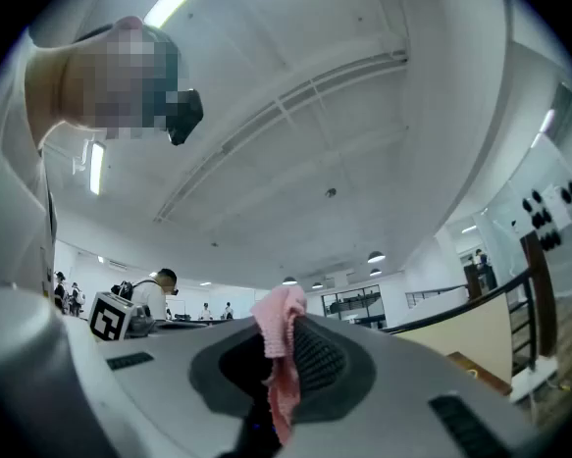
Q1. How far does the cloth at (281, 361) sit from pixel (323, 243)?
A1. 5.07 m

Q2. How far off is pixel (260, 163) from pixel (243, 226)?
A2. 1.94 m

Q3. Out of the cloth at (281, 361) and pixel (260, 163), which one is the farther away?
A3. Pixel (260, 163)

Q4. Depth to pixel (164, 235), please.
A4. 3.21 m

Q5. Verify: pixel (243, 226) has smaller depth from the camera than pixel (323, 243).
A5. Yes

Q6. Find the depth of pixel (222, 229).
A6. 3.99 m

